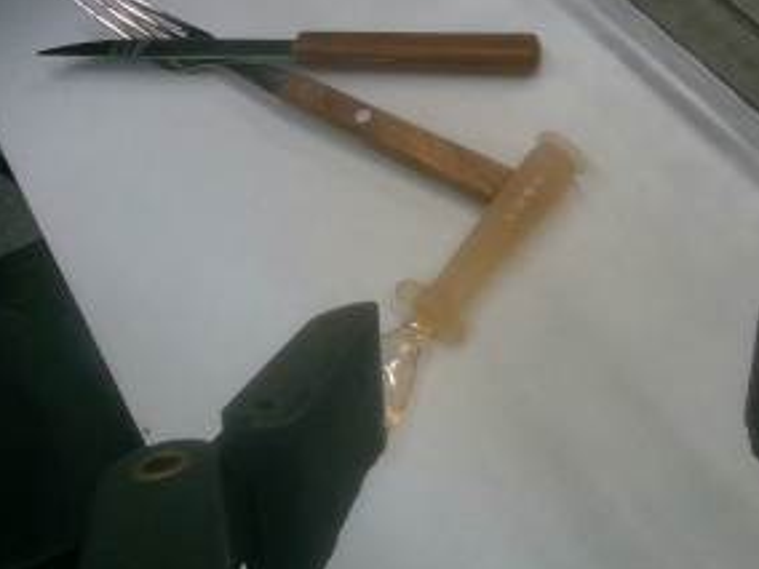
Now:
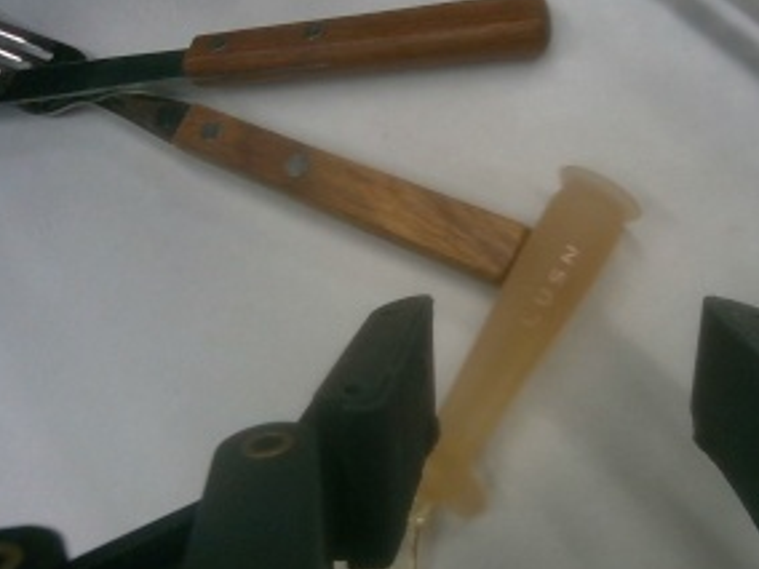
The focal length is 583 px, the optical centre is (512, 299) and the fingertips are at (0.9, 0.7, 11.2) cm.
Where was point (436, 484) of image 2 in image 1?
[434, 310]
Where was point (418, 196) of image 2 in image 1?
[443, 144]
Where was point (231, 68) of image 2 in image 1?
[325, 53]
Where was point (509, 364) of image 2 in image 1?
[491, 244]
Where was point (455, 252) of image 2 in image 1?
[465, 178]
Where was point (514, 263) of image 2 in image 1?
[499, 190]
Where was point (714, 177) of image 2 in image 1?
[635, 157]
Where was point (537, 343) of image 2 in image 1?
[511, 233]
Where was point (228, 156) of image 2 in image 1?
[317, 105]
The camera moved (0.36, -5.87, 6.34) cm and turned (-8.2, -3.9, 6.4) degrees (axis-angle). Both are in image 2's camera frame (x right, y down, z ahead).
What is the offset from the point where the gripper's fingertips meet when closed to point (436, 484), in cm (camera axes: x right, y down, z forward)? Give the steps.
Same point in image 1: (434, 310)
Lens distortion: small
With the camera's turn undone = (434, 310) rotated by (8.2, 3.9, -6.4) degrees = (471, 233)
Shift in y = 233 - 484 = -251 px
Pixels from centre = 233 - 299 = -66 px
Depth = (focal length × move down - pixels from centre × move ahead) / shift = (583 × (-5.87) - (-66) × 6.34) / (-251) = (-3422.21 - (-418.44)) / (-251) = -3003.77 / (-251) = 12.0 cm
Right of the camera = (x - centre x) × depth / focal length = (436 - 512) × 12.0 / 583 = -1.6 cm
Down from the camera = (y - centre y) × depth / focal length = (484 - 299) × 12.0 / 583 = 3.8 cm
Offset = (right, down, depth) - fingertips = (-1.6, 3.8, 12.0) - (0.9, 0.7, 11.2) = (-2.5, 3.1, 0.8) cm
Between the fingers? no
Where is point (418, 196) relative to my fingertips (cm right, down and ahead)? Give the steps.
Same point in image 1: (443, 144)
Lens distortion: small
With the camera's turn undone = (443, 144) rotated by (8.2, 3.9, -6.4) degrees = (458, 59)
Shift in y = 59 - 196 = -137 px
Pixels from centre = 59 - 299 = -240 px
Depth = (focal length × move down - pixels from centre × move ahead) / shift = (583 × (-5.87) - (-240) × 6.34) / (-137) = (-3422.21 - (-1521.6)) / (-137) = -1900.61 / (-137) = 13.9 cm
Right of the camera = (x - centre x) × depth / focal length = (418 - 512) × 13.9 / 583 = -2.2 cm
Down from the camera = (y - centre y) × depth / focal length = (196 - 299) × 13.9 / 583 = -2.5 cm
Offset = (right, down, depth) - fingertips = (-2.2, -2.5, 13.9) - (0.9, 0.7, 11.2) = (-3.1, -3.2, 2.7) cm
Between the fingers? no
